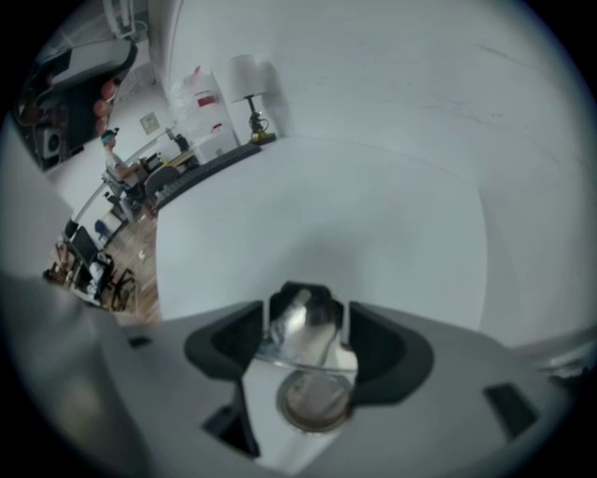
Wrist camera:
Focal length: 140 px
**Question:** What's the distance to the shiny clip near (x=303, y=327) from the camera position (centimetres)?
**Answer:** 7.8 centimetres

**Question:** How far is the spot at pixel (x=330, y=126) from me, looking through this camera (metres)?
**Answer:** 0.406 metres

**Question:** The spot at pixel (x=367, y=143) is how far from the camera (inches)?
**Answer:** 14.3 inches

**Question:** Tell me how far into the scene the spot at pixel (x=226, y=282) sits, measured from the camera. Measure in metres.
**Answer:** 0.160 metres

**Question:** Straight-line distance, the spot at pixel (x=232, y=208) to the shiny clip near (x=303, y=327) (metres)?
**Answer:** 0.255 metres

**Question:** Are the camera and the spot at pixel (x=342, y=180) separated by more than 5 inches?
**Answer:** yes

